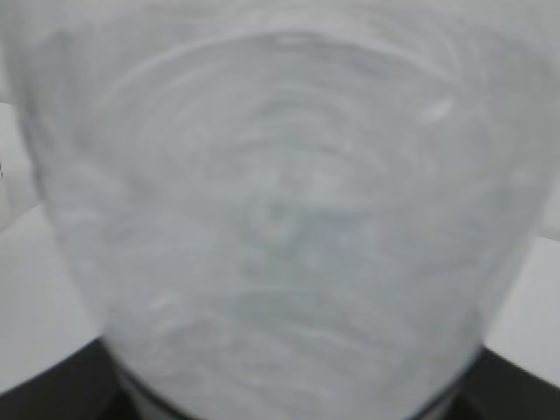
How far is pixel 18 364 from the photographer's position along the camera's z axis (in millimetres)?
296

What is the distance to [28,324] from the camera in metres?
0.324

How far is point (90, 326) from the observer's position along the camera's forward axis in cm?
32.3

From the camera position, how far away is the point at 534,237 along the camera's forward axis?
410mm

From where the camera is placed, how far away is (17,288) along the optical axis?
354mm

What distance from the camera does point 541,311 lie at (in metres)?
0.340

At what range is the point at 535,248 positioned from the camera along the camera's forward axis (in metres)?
0.401

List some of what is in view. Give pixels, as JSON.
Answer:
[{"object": "bottle", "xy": [280, 227]}]

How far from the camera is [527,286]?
1.186 ft
